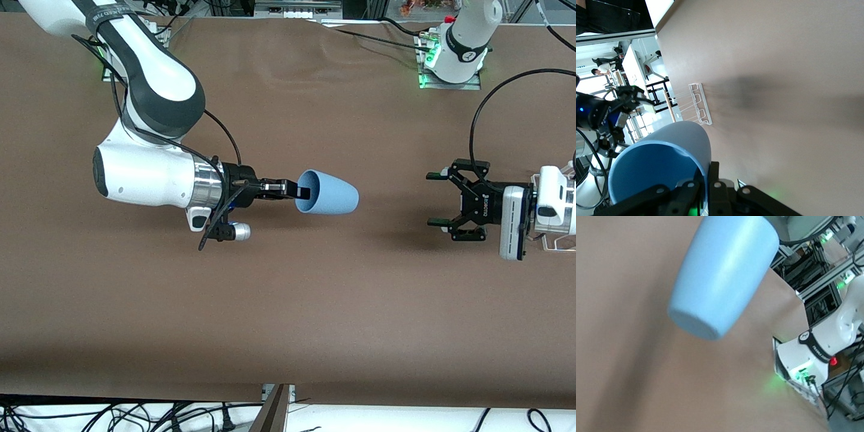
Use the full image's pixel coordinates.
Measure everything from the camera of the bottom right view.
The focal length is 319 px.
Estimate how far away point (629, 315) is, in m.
0.726
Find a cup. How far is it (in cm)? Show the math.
Location: (723, 272)
Endpoints: (687, 254), (756, 289)
Size in the image = √((756 − 687)² + (289 − 254)²) = 77 px
Physical size ≈ 7.3 cm
Distance from the camera = focal length × physical size / size in the image = 319 × 7.3 / 77 = 30.2 cm
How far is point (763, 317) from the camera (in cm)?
122.0
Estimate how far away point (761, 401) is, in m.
0.878
